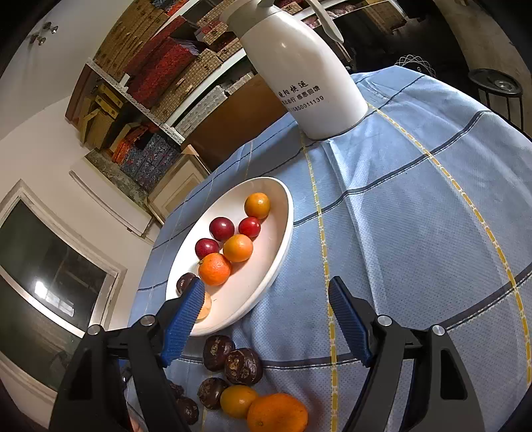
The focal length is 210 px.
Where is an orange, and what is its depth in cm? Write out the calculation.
Position in the image: (215, 269)
Edge pixels: (203, 258), (225, 281)
Apparent span = √((225 - 203)² + (281 - 258)²) = 32 px
Physical span ≈ 4.1 cm
Depth = focal length × physical span / apparent span = 210 × 4.1 / 32 = 26.9 cm
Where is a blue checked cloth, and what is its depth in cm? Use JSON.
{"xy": [431, 177], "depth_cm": 15.4}
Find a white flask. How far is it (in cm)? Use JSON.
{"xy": [292, 59], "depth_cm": 23.1}
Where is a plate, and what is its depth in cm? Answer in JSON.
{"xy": [252, 276], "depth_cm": 24.3}
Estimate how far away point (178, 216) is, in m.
0.656
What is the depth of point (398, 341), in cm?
5.8
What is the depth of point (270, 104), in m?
0.979
